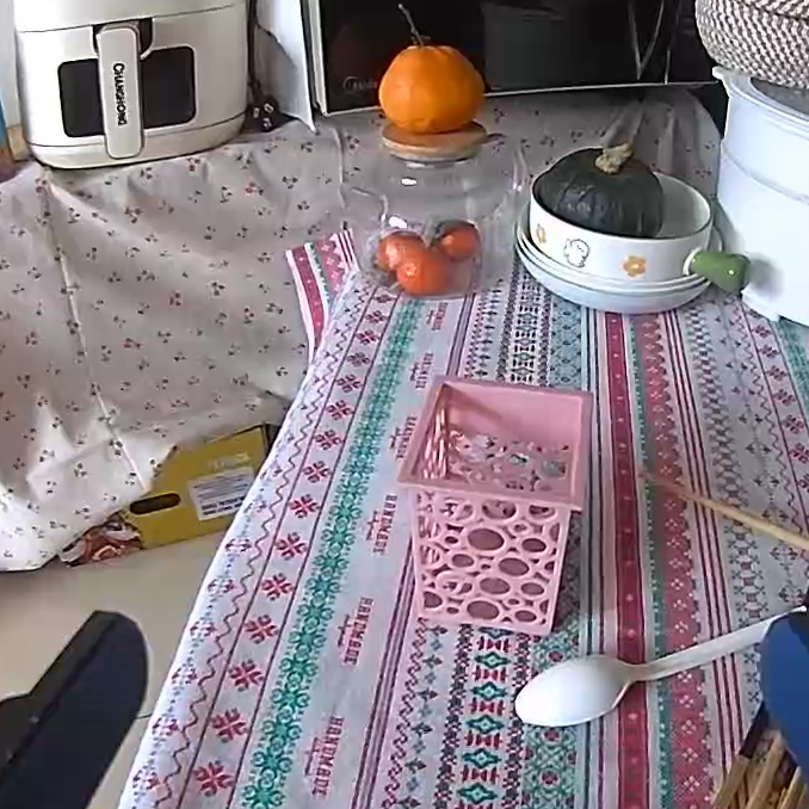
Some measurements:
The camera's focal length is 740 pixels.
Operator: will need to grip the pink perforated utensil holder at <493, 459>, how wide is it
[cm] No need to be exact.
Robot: 7 centimeters
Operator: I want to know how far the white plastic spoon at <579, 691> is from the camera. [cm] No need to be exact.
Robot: 31 centimeters
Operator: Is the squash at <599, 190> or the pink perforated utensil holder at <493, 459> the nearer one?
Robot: the pink perforated utensil holder
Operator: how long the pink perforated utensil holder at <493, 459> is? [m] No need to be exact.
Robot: 0.12 meters
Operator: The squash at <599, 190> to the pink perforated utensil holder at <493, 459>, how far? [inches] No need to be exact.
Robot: 11 inches
